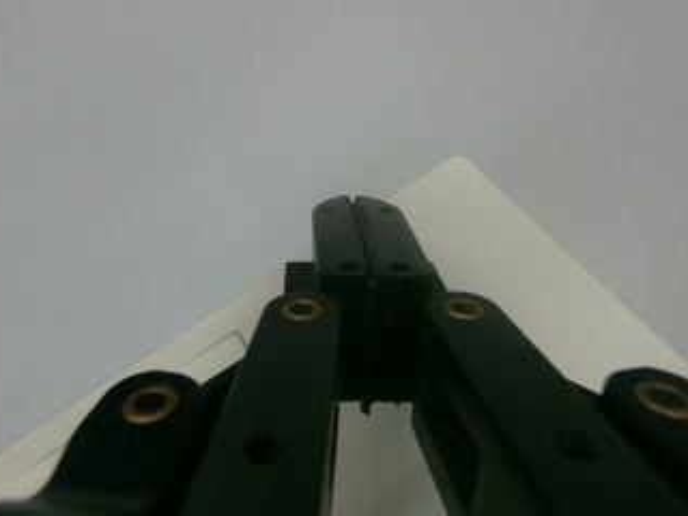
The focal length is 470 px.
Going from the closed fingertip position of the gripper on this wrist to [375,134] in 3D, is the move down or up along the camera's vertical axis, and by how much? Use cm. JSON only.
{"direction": "up", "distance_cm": 4.9}

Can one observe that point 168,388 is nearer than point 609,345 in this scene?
Yes

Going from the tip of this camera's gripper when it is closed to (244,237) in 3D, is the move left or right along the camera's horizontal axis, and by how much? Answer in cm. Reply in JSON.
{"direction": "left", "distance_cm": 4.0}

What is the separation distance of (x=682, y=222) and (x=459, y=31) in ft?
0.371

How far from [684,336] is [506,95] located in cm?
10.1

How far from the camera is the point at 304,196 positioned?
0.170 m

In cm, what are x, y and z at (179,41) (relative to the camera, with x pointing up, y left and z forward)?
(10.5, 8.0, 22.2)

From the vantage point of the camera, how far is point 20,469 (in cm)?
11.4

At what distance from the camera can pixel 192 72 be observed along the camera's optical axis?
210 millimetres

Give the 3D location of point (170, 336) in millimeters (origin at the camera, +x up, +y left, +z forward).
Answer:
(-26, 57, 151)

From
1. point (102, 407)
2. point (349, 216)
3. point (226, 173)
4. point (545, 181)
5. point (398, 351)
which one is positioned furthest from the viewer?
point (226, 173)

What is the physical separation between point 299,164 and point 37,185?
0.375ft

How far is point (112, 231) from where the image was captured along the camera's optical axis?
0.174m

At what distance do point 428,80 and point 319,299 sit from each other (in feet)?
0.453

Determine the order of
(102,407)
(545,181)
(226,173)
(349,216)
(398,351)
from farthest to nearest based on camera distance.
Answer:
1. (226,173)
2. (545,181)
3. (349,216)
4. (398,351)
5. (102,407)

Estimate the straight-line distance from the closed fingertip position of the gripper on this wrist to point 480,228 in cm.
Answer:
3.9

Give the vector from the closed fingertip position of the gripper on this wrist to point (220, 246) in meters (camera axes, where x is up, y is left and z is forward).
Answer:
(0.006, 0.048, 0.053)

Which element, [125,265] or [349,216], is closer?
[349,216]

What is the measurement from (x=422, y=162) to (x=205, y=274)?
87 millimetres

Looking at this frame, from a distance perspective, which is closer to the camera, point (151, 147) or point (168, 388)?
point (168, 388)

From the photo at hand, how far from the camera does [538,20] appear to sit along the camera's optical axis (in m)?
0.194

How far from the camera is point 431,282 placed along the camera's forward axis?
0.085 metres

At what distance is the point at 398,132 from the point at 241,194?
0.209 ft

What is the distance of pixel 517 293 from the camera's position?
121 mm

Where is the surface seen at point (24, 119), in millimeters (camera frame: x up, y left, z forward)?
(66, 151, 212)

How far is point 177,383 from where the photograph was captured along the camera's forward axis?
6.4cm

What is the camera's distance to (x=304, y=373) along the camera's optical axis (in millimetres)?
63
